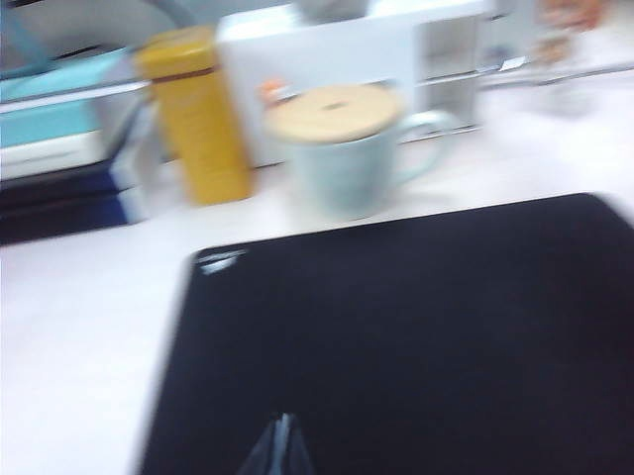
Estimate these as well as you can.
Along its longest axis, how long is the yellow tin in millimetres? 142 millimetres, roughly.
how wide would u say the yellow tin is
Give it in millimetres. Roughly 58 millimetres.
Is the lidded mug farther from the camera than the black mat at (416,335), or is it the other way around? The lidded mug, by depth.
Find the distance between the yellow tin and the camera. Give it in millimetres. Maybe 344 millimetres.
